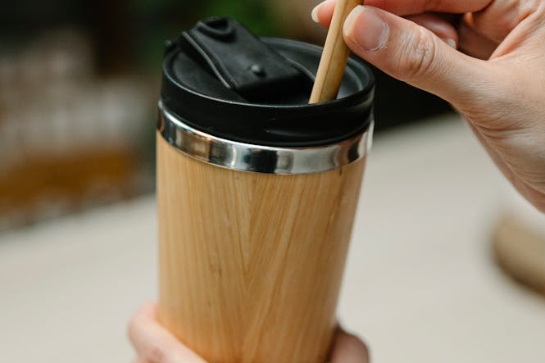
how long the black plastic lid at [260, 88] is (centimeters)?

Roughly 9.0cm at its longest.

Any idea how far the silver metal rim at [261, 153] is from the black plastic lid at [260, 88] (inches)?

Looks like 1.5in.

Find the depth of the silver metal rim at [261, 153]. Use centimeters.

Estimated at 55.6cm.

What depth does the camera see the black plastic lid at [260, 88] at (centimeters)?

It's 58.2cm away.

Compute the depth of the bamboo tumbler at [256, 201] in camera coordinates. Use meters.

The bamboo tumbler at [256, 201] sits about 0.567m away.

